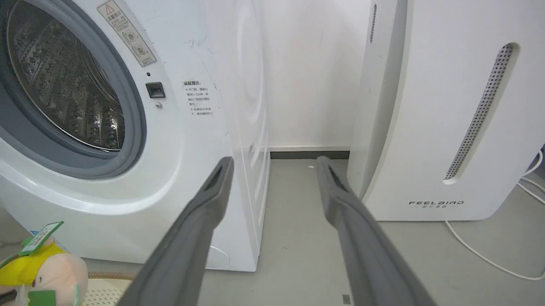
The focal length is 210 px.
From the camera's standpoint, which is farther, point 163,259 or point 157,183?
point 157,183

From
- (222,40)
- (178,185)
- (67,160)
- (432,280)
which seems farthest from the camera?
(432,280)

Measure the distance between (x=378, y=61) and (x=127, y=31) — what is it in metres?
0.461

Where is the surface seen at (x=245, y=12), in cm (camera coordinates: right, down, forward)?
(-5.4, -28.3, 42.2)

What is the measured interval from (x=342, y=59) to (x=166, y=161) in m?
0.631

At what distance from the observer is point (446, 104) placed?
0.397 m

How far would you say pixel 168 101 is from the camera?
301 mm

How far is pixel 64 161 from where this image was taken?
16.14 inches

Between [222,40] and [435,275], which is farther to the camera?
[435,275]

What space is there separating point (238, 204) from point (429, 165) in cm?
44.7

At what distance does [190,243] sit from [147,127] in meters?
0.321

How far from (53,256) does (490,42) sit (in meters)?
0.734

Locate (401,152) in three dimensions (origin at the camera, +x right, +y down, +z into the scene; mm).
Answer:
(294, 3, 472)

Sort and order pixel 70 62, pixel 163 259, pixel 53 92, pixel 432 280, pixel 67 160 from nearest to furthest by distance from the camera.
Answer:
pixel 163 259
pixel 67 160
pixel 432 280
pixel 53 92
pixel 70 62

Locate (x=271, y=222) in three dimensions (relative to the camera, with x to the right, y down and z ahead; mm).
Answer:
(-3, 231, 677)

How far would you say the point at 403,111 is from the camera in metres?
0.416

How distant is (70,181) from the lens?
1.382 ft

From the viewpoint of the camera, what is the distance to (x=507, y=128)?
0.409 m

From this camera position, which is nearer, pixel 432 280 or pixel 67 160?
pixel 67 160

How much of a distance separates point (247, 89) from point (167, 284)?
41.7 cm

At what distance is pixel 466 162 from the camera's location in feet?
1.536

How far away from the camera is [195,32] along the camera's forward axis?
23.2 centimetres

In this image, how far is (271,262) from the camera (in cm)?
56.5
